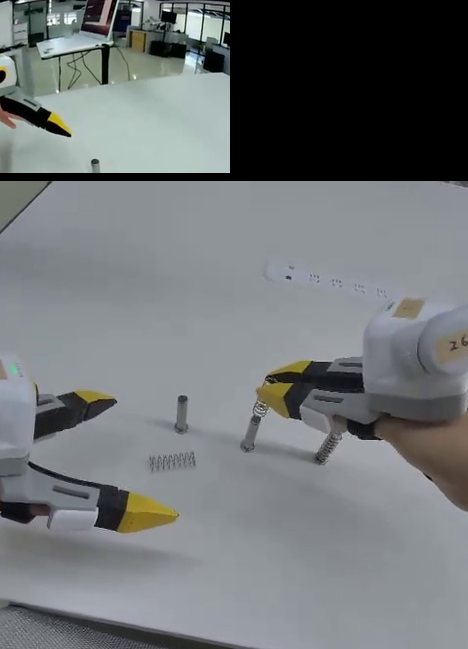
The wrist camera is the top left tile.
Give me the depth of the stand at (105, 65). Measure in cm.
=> Maybe 87 cm.
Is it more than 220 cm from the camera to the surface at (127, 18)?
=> Yes
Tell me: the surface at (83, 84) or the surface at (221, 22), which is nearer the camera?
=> I'd say the surface at (83, 84).
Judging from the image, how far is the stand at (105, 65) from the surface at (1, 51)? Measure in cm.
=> I get 154 cm.
